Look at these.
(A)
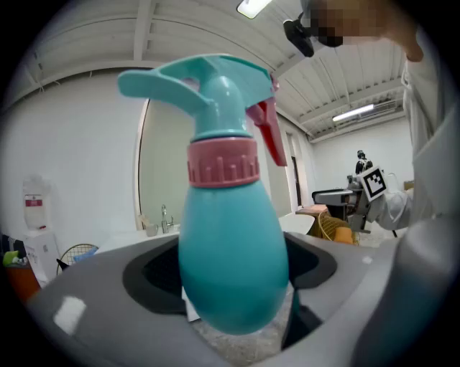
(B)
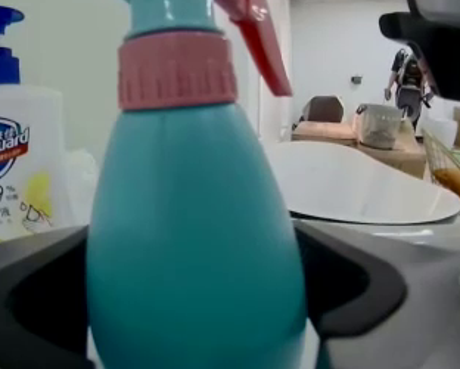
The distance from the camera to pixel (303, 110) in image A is 85.8 inches.
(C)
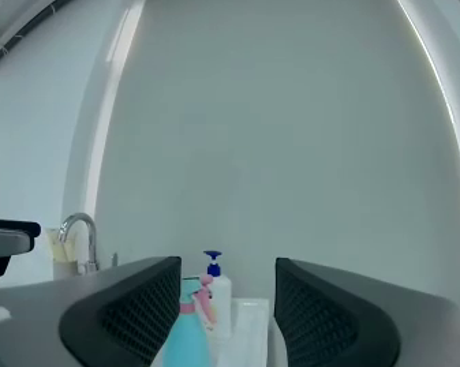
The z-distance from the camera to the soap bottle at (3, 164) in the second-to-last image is 3.8 inches.
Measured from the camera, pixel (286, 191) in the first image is 86.2 inches away.
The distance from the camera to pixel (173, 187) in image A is 42.8 inches.
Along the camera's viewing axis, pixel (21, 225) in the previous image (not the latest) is 4.5 inches out.
